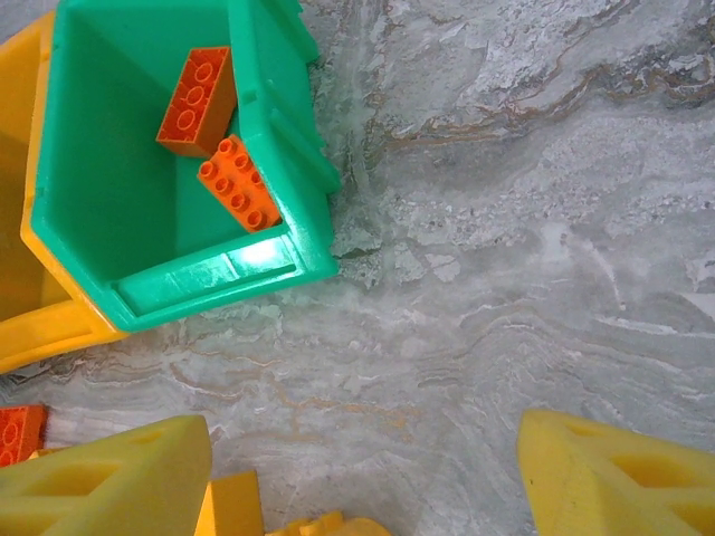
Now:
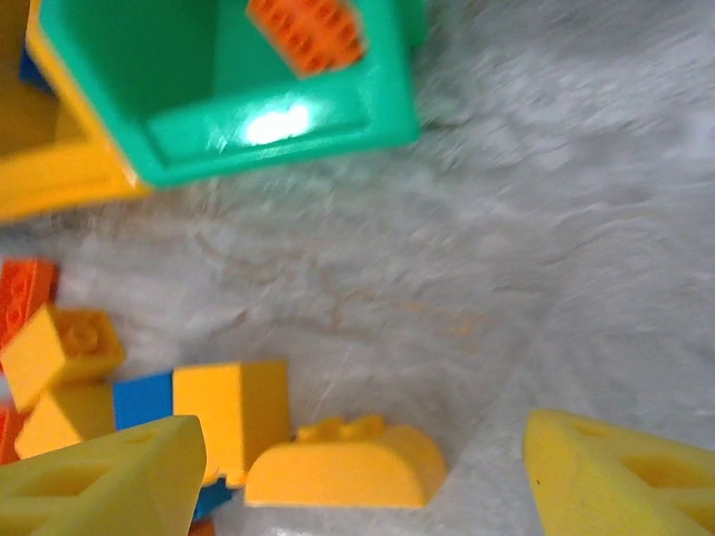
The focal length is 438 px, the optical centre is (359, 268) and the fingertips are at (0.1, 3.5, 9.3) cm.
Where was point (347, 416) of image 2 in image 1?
[311, 516]
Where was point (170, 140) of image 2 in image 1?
[140, 295]
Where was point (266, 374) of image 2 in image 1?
[240, 487]
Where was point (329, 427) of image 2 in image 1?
[291, 529]
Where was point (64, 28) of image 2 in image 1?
[51, 225]
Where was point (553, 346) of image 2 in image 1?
[472, 428]
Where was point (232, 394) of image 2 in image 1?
[210, 513]
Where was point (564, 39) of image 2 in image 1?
[442, 178]
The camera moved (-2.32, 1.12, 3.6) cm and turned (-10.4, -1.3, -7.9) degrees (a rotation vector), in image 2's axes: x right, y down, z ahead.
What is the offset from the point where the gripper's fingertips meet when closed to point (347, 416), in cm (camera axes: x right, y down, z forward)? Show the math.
Same point in image 1: (311, 516)
Lens distortion: small
With the camera's turn undone = (311, 516) rotated by (10.4, 1.3, 7.9) degrees = (299, 412)
Disparity in x = 299 - 347 = -48 px
Pixels from centre = 299 - 359 = -60 px
Depth = (focal length * move right - pixels from centre * move ahead) / disparity = (438 * (-2.32) - (-60) * 3.6) / (-48) = (-1016.16 - (-216)) / (-48) = -800.16 / (-48) = 16.7 cm
Right of the camera = (x - centre x) * depth / focal length = (347 - 359) * 16.7 / 438 = -0.5 cm
Down from the camera = (y - centre y) * depth / focal length = (416 - 268) * 16.7 / 438 = 5.6 cm
Offset = (right, down, depth) - fingertips = (-0.5, 5.6, 16.7) - (0.1, 3.5, 9.3) = (-0.6, 2.1, 7.4) cm
Would the fingertips close on that exact spot? no
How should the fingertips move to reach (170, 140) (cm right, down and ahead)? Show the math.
Same point in image 1: (140, 295)
Lens distortion: small
With the camera's turn undone = (140, 295) rotated by (10.4, 1.3, 7.9) degrees = (154, 186)
Disparity in y = 186 - 140 = 46 px
Pixels from centre = 186 - 268 = -82 px
Depth = (focal length * move down - pixels from centre * move ahead) / disparity = (438 * 1.12 - (-82) * 3.6) / 46 = (490.56 - (-295.2)) / 46 = 785.76 / 46 = 17.1 cm
Right of the camera = (x - centre x) * depth / focal length = (170 - 359) * 17.1 / 438 = -7.4 cm
Down from the camera = (y - centre y) * depth / focal length = (140 - 268) * 17.1 / 438 = -5.0 cm
Offset = (right, down, depth) - fingertips = (-7.4, -5.0, 17.1) - (0.1, 3.5, 9.3) = (-7.5, -8.5, 7.8) cm
Would the fingertips close on that exact spot? no
